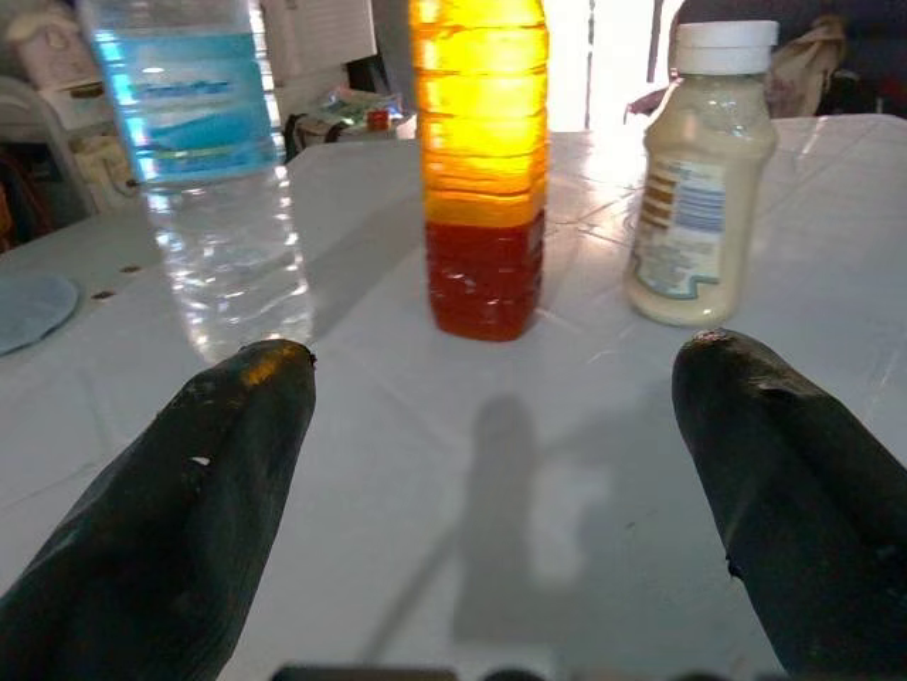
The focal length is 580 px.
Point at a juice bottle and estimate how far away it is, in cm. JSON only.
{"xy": [482, 165], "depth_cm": 24.4}
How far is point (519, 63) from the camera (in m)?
0.224
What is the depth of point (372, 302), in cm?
33.9
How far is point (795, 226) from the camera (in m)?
0.408
